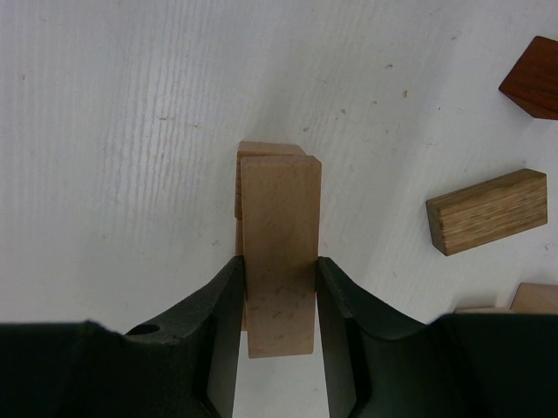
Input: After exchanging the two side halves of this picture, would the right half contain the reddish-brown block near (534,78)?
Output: No.
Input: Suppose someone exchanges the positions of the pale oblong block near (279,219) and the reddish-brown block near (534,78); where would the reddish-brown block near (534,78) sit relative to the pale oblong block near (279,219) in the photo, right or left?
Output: Left.
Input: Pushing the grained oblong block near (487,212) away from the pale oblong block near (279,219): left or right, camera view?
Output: Right.
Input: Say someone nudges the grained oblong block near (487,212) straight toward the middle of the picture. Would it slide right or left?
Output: Left.
